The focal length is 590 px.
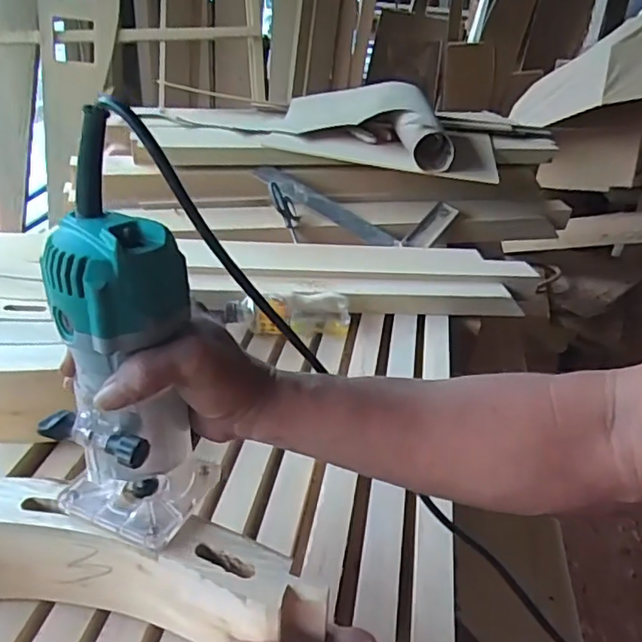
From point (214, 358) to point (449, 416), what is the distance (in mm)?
155

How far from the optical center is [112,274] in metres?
0.32

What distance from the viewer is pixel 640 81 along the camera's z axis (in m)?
1.36

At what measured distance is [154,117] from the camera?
115.1cm

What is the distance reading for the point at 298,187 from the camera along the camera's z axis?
3.488ft

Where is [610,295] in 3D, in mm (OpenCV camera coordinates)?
(834, -75, 1692)

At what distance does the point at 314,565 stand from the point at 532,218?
0.85m

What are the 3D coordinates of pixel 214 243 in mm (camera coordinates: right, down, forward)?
(-64, -46, 352)

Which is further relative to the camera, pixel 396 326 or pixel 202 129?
pixel 202 129

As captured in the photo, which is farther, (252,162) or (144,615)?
(252,162)

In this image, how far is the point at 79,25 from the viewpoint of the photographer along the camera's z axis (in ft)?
5.90

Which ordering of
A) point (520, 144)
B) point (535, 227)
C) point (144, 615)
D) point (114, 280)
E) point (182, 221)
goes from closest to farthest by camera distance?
point (114, 280) → point (144, 615) → point (182, 221) → point (535, 227) → point (520, 144)

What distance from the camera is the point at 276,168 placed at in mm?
1088

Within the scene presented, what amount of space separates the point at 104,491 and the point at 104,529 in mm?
31

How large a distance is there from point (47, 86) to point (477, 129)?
126.6cm

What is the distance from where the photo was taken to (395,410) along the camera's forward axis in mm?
387

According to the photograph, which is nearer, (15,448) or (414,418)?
(414,418)

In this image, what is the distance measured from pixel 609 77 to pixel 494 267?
2.599ft

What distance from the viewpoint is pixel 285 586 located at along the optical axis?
1.254 ft

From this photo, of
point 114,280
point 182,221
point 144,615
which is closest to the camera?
point 114,280

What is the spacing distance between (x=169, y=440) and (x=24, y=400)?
0.787 ft

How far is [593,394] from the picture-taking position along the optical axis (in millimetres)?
376

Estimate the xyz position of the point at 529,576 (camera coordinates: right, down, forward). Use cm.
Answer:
(21.9, 26.8, 61.7)
